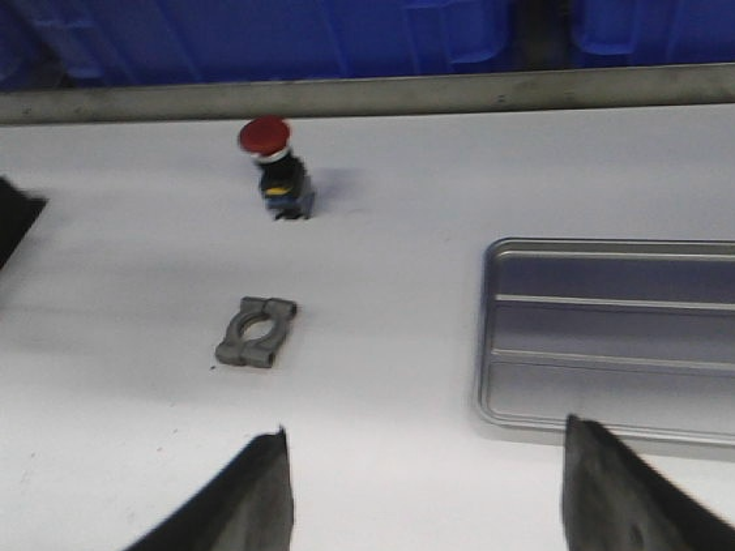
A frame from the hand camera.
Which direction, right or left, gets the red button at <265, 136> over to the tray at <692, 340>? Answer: right
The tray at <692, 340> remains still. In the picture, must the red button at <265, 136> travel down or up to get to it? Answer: down
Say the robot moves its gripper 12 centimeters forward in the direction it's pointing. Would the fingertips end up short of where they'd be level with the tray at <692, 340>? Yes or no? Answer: yes
